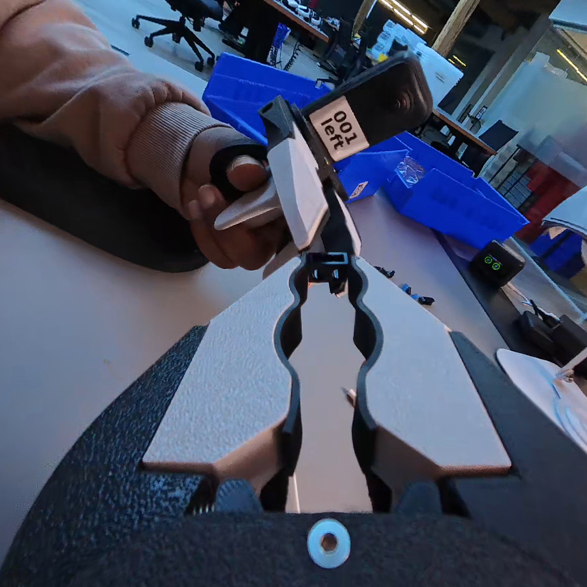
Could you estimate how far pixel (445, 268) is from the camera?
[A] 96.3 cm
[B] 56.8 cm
B
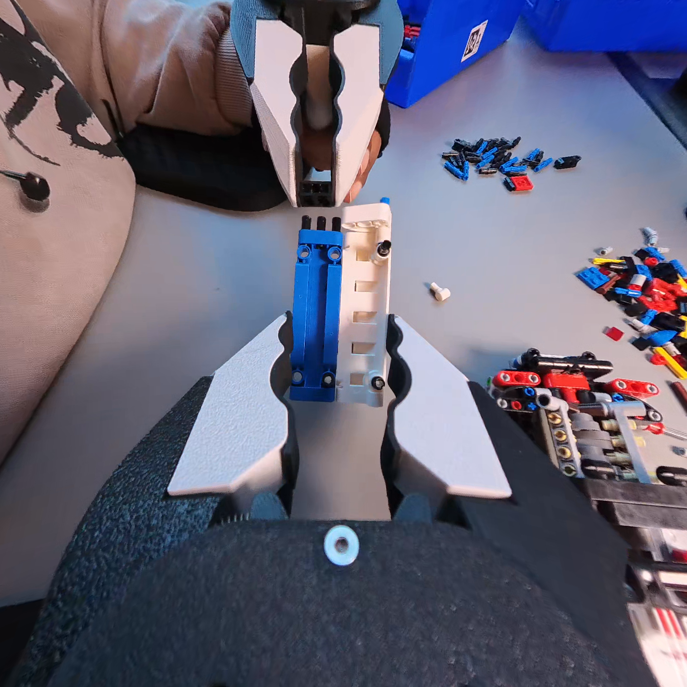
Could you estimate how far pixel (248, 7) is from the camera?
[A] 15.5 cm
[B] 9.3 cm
A
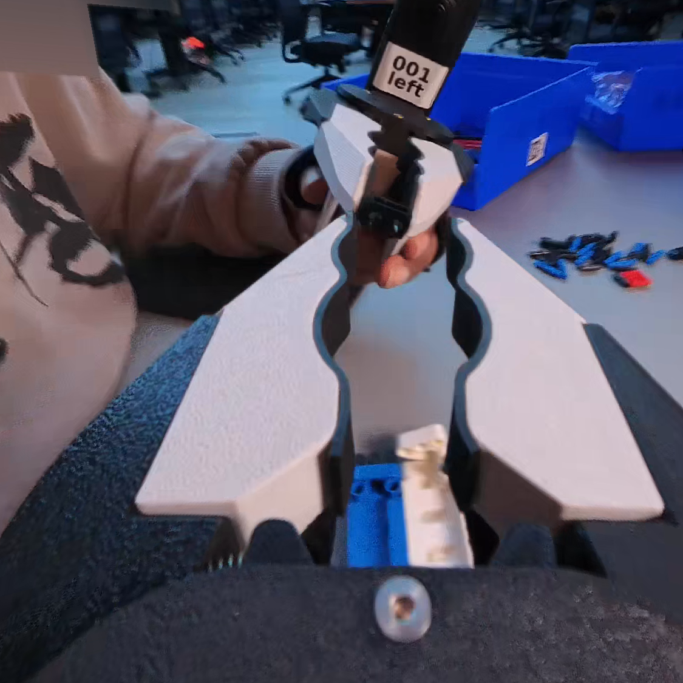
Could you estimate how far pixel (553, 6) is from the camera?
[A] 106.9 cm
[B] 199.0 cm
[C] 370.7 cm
C
